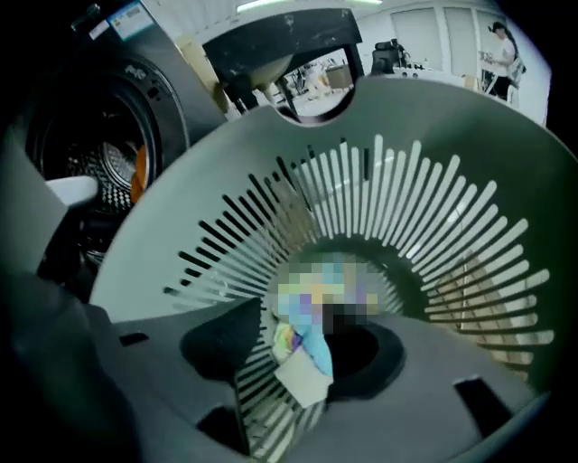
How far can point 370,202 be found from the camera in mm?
184

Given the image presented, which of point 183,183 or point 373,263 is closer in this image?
point 183,183

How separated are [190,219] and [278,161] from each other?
0.410 ft

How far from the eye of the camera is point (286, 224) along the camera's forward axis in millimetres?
238

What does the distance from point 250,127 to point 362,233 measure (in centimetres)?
25.1

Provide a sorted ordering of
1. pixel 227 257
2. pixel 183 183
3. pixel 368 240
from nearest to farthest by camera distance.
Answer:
pixel 183 183, pixel 227 257, pixel 368 240

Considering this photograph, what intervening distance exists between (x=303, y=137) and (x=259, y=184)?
0.080 m

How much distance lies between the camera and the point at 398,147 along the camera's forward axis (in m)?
0.107

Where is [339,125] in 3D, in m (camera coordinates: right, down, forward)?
(0.052, -0.119, 0.123)

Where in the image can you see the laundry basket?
(424, 171)

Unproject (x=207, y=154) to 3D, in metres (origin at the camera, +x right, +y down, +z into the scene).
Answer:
(-0.088, -0.082, 0.116)

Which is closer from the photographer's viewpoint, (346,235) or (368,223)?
(368,223)

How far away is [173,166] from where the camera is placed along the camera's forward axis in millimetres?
100

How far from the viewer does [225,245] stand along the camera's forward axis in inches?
6.83

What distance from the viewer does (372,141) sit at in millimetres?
120

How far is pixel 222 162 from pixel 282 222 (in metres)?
0.129

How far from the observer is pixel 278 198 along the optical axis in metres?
0.197

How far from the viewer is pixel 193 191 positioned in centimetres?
12.3
